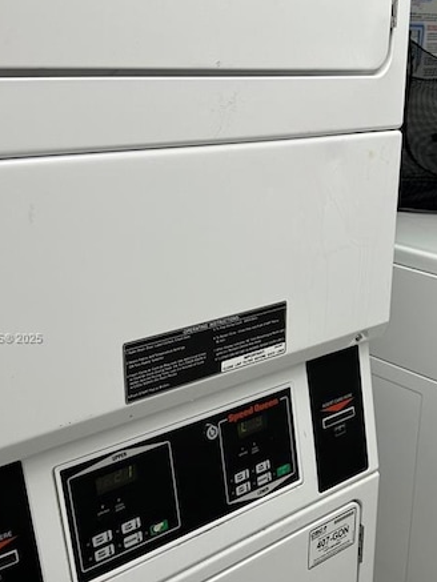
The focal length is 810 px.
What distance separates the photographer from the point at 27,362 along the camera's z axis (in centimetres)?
85

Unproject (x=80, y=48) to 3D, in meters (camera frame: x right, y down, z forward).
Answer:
(-0.13, -0.23, 0.81)

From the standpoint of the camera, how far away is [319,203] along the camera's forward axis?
104cm

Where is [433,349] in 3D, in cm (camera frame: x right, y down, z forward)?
(43, 12, 157)

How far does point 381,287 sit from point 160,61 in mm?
481

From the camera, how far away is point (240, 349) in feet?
3.36

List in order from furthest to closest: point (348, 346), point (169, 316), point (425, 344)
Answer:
point (425, 344) → point (348, 346) → point (169, 316)

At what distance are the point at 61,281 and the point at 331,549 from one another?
65cm

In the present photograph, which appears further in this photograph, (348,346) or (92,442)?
(348,346)

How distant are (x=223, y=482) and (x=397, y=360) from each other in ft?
2.28

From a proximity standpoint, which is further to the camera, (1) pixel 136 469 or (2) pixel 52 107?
(1) pixel 136 469

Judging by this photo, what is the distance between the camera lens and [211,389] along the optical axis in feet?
3.35

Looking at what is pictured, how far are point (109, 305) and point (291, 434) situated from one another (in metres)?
0.38

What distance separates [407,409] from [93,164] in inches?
40.9

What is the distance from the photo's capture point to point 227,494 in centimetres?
108

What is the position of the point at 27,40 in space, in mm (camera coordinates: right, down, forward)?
(-175, -230, 779)

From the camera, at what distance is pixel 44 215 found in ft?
2.71

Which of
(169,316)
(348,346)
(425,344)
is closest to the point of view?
(169,316)

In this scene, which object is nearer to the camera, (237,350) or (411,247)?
(237,350)

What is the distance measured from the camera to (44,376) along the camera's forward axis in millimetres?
863

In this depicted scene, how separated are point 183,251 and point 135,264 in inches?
2.5

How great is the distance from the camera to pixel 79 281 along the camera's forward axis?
34.0 inches

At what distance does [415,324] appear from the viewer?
1.60 m
